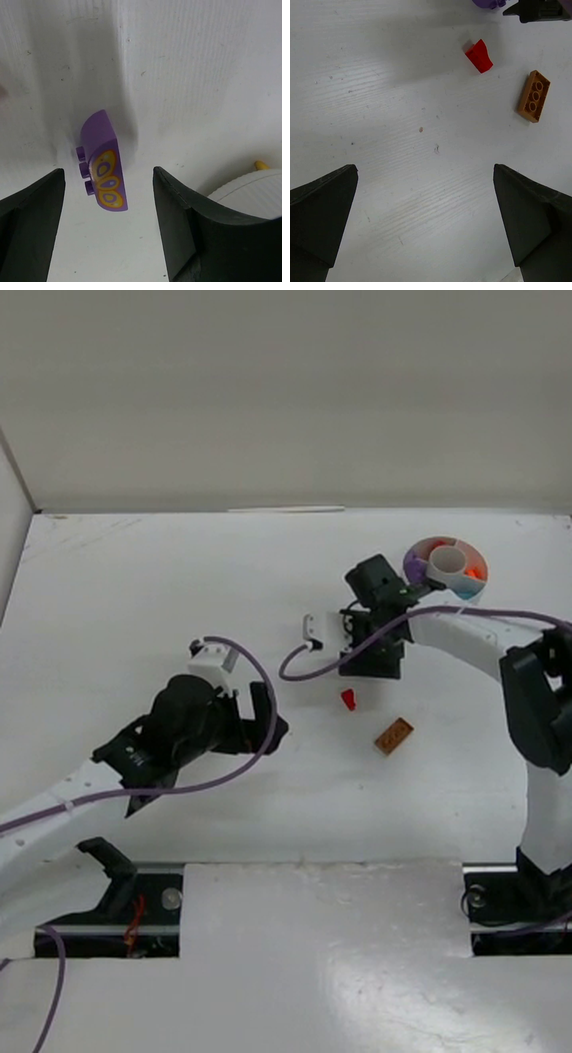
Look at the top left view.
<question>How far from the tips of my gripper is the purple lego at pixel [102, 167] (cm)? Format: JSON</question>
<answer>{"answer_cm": 1.9}</answer>
